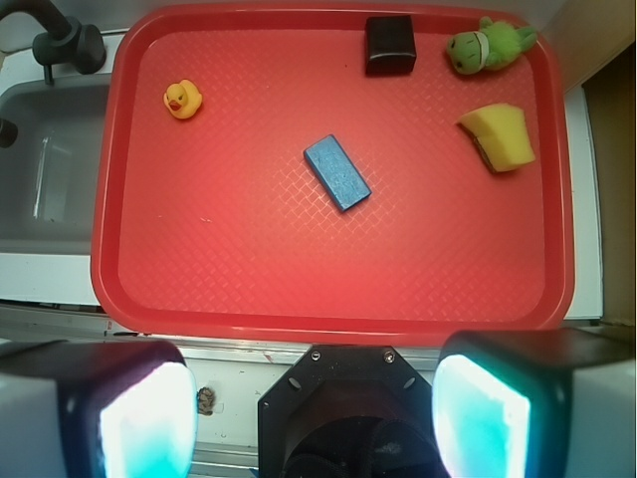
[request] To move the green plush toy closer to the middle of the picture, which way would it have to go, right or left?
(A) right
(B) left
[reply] (B)
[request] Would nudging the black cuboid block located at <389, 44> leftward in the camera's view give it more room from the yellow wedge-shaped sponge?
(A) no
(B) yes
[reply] (B)
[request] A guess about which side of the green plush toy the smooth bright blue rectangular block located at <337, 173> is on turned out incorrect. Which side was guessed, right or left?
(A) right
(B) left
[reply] (A)
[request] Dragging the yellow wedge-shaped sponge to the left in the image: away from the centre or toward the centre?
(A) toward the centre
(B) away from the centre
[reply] (A)
